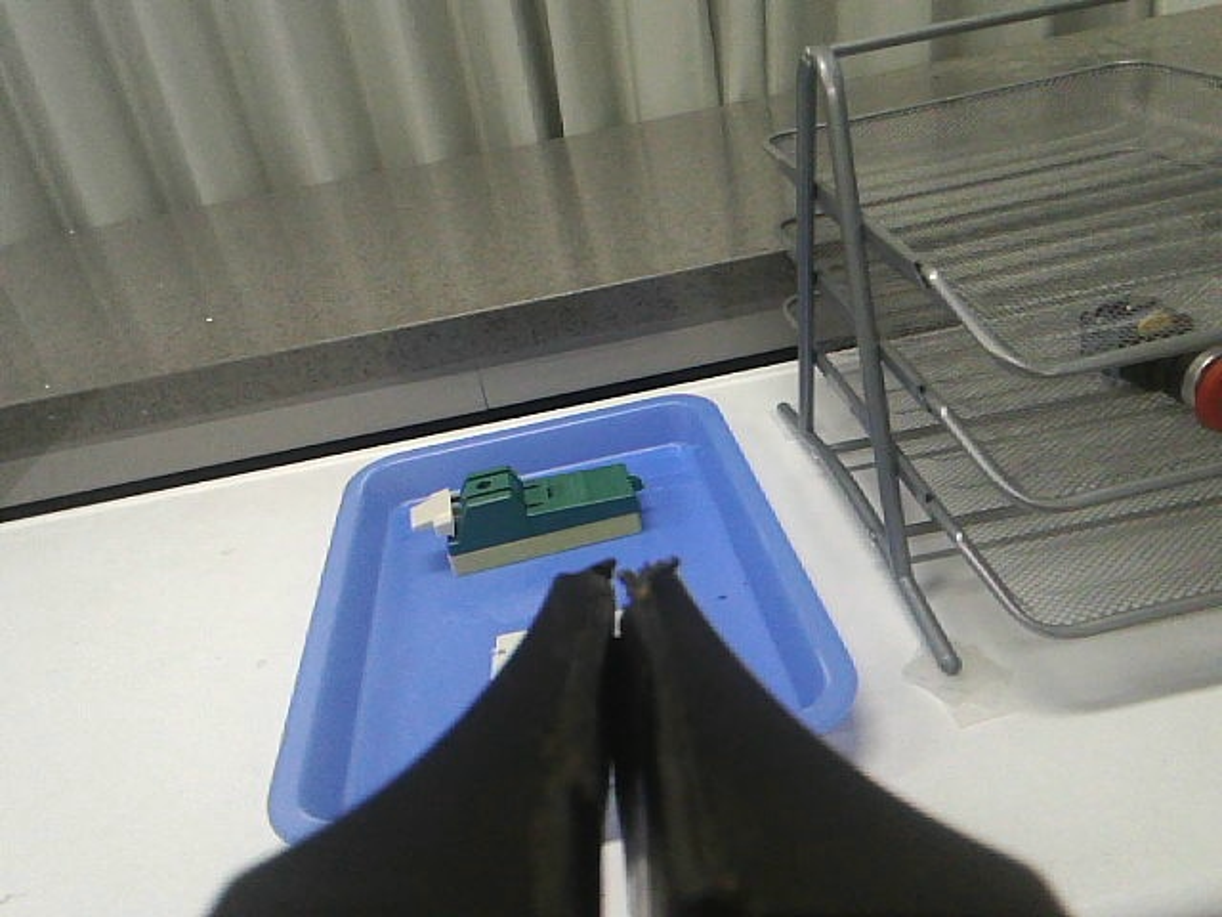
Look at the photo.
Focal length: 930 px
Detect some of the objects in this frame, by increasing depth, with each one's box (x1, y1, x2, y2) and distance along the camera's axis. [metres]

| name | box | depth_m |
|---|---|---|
| white plastic part | [491, 630, 527, 678] | 0.451 |
| metal wire rack | [769, 0, 1222, 672] | 0.463 |
| blue tray | [269, 395, 855, 842] | 0.519 |
| green plastic part | [447, 462, 643, 573] | 0.556 |
| white plastic part | [411, 489, 454, 537] | 0.565 |

